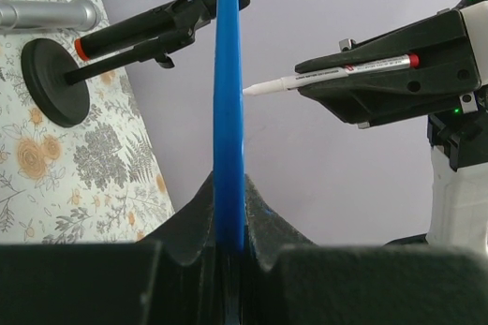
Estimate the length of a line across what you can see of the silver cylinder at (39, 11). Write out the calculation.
True size ~ 3.1 cm
Edge pixels: (39, 2), (39, 28)
Size in the image = 28 - 2 = 26 px
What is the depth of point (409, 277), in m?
0.032
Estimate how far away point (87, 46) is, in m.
0.489
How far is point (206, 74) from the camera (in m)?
0.776
